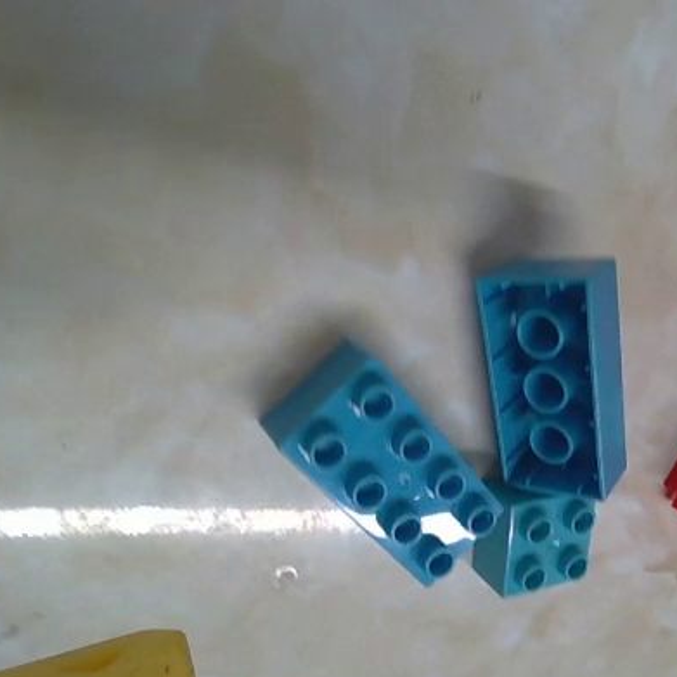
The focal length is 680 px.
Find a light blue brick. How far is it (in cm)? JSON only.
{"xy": [539, 544], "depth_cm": 20.0}
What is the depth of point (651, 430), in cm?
24.0
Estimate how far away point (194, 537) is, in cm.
17.5
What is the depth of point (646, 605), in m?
0.271
